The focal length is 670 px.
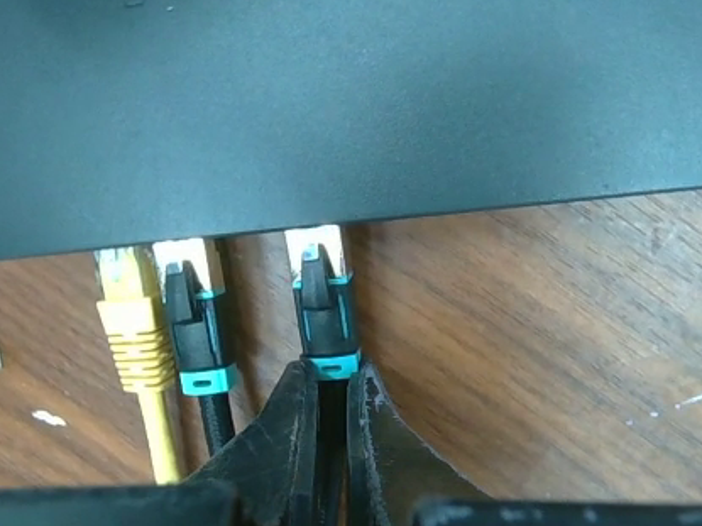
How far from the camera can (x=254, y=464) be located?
0.09m

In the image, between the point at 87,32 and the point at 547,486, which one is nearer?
the point at 87,32

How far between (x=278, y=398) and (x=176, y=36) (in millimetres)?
68

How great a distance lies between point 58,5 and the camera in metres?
0.12

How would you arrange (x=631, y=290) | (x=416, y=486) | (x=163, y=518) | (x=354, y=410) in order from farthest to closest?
(x=631, y=290) → (x=354, y=410) → (x=416, y=486) → (x=163, y=518)

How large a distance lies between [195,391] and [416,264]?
55 mm

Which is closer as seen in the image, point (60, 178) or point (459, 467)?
point (60, 178)

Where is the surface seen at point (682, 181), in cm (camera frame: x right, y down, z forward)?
(5.5, -1.3, 11.1)

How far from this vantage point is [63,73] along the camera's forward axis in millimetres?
126

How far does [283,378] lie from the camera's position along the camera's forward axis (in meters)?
0.13

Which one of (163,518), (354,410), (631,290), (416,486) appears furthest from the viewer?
(631,290)

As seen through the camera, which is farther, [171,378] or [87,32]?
[171,378]

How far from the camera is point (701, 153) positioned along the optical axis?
110 mm

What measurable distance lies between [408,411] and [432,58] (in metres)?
0.08

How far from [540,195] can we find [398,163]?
2.5 cm

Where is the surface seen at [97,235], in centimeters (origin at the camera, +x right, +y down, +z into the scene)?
(-5.0, -0.5, 13.0)

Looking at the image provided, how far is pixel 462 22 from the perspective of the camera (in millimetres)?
112

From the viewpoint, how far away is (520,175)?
115 millimetres

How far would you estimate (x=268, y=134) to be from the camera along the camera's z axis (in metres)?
0.12

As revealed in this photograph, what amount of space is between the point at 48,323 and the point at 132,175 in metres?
0.06

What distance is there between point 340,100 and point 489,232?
45mm

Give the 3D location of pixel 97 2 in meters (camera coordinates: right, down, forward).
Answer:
(-0.047, -0.048, 0.123)

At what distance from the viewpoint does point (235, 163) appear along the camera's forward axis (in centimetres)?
12.3
